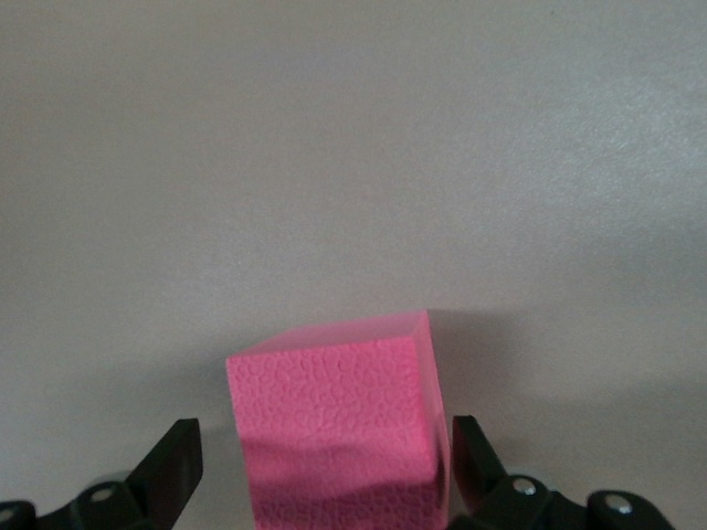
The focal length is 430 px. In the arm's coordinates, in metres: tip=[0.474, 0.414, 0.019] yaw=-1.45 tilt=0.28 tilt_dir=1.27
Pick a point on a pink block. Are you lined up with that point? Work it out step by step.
Pink block: at (339, 413)
Spot straight below the gripper: (327, 422)
Gap right in the image: about 0.016 m
Gap up in the image: about 0.017 m
Image right, in the arm's axes = (cos(yaw), sin(yaw)) = (cos(-1.45), sin(-1.45)) = (0.121, -0.993)
Image up, in the arm's axes = (-sin(yaw), cos(yaw)) = (0.993, 0.121)
Move = gap right * image right + gap up * image up = 0.016 * (0.121, -0.993) + 0.017 * (0.993, 0.121) = (0.019, -0.014) m
New position = tip + move = (0.474, 0.414) + (0.019, -0.014) = (0.493, 0.400) m
Length of the move = sqrt(0.019^2 + (-0.014)^2) = 0.024 m
Lined up (within 0.02 m)? 0.024 >= 0.02, so no
